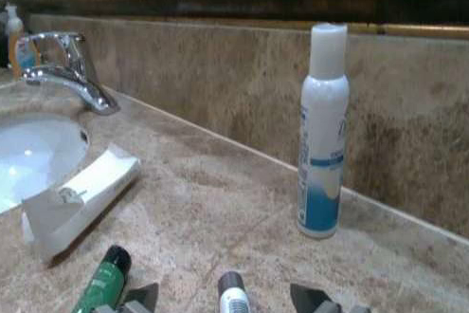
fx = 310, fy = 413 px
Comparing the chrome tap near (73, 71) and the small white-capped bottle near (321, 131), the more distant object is the chrome tap.
